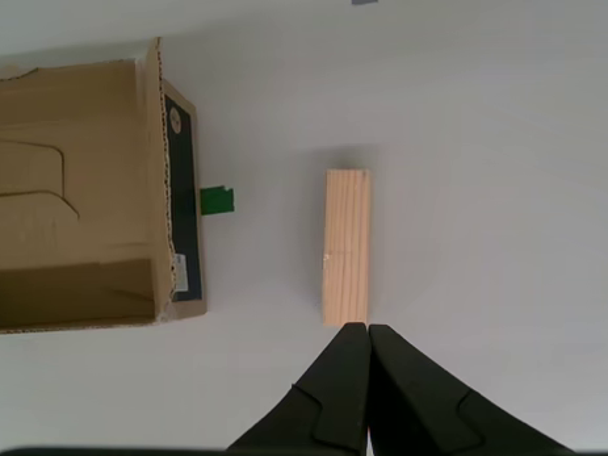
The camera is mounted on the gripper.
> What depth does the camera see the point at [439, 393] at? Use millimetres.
71 millimetres.
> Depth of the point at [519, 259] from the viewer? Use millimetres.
437 millimetres.
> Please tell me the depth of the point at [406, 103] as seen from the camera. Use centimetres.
46.6 centimetres.
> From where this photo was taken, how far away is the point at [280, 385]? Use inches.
18.1 inches.
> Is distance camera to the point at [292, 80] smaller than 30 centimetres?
No.
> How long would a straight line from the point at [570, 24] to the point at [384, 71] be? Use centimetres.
16.7 centimetres.
